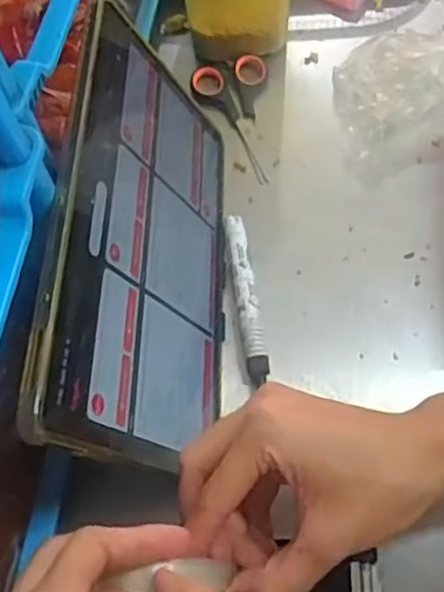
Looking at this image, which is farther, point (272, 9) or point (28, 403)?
point (272, 9)

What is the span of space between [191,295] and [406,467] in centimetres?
16.6

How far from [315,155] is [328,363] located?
16.4 centimetres

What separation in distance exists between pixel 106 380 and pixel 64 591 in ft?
0.314

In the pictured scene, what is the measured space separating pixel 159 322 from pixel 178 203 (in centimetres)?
8.4

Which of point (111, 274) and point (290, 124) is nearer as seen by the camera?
point (111, 274)

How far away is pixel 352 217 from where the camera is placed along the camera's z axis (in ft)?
1.585

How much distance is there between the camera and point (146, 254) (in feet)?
1.242

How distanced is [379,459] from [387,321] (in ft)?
0.505

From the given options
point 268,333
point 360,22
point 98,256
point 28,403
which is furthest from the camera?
point 360,22

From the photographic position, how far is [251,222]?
489mm

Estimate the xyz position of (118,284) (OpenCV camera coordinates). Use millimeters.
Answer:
(-54, -8, 352)

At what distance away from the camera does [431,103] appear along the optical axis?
0.483m

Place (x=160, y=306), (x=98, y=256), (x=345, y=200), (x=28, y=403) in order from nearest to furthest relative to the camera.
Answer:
(x=28, y=403) < (x=98, y=256) < (x=160, y=306) < (x=345, y=200)

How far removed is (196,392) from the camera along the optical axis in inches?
17.96

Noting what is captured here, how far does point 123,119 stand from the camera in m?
0.381

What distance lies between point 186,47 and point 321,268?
0.786 ft

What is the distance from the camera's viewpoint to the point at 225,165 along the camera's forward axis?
506 millimetres

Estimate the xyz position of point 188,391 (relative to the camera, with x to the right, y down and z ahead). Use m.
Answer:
(-0.022, 0.060, 0.454)

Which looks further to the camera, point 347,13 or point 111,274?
point 347,13

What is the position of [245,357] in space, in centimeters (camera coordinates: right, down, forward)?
(1.6, 3.7, 44.1)

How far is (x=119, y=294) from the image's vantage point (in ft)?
1.158

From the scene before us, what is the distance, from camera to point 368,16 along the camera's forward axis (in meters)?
0.549
